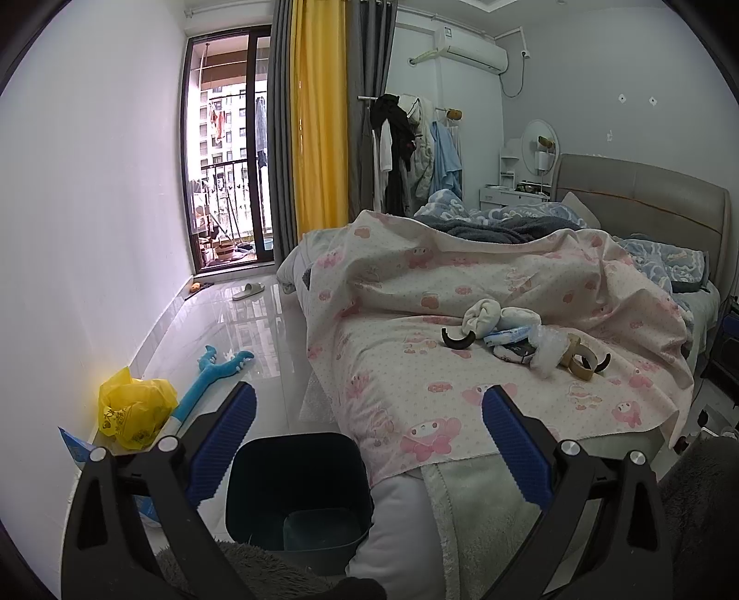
Q: If I'm looking through this camera, how far away is pixel <401, 445>?
A: From the lens, pixel <401, 445> is about 0.28 m away.
Q: Depth reading at pixel <130, 316>?
A: The z-distance from the camera to pixel <130, 316> is 0.98 m.
Q: At what distance from the camera does pixel <428, 118> appear?
A: Pixel <428, 118> is at a depth of 1.85 m.
Q: Work out how far pixel <277, 302> is from the camera's viewpoint.
A: Seen from the camera, pixel <277, 302> lies at a depth of 1.69 m.
Q: What depth would a depth sensor at the camera report for pixel <232, 119>?
A: The camera sees pixel <232, 119> at a depth of 2.34 m.
